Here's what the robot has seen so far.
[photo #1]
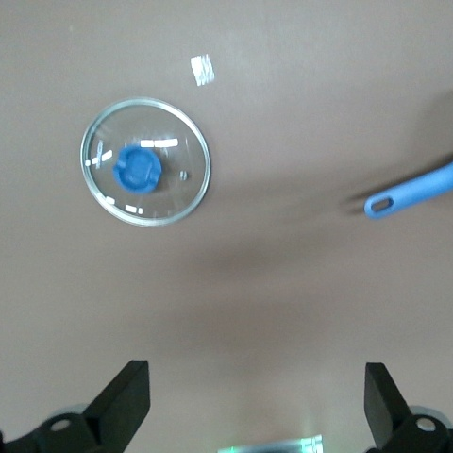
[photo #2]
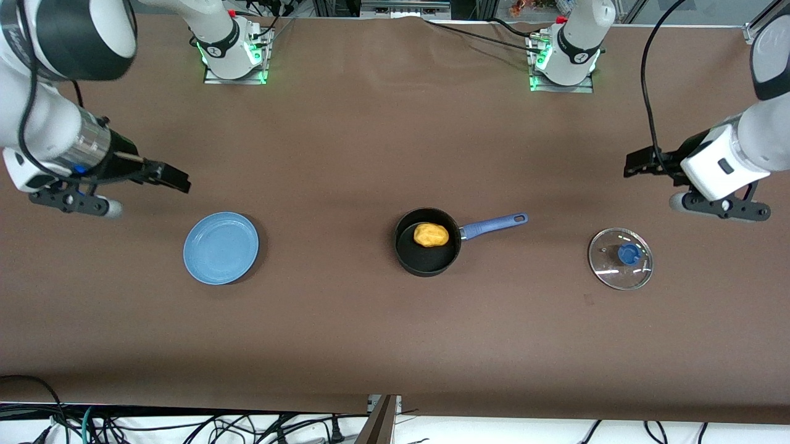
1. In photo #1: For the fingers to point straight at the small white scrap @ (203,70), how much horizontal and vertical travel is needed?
9.3 cm to the left / 24.2 cm up
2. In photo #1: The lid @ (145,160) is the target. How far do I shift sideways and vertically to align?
16.2 cm to the left / 12.4 cm up
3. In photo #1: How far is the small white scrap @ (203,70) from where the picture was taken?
About 47.2 cm
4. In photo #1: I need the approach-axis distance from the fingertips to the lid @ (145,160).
About 30.6 cm
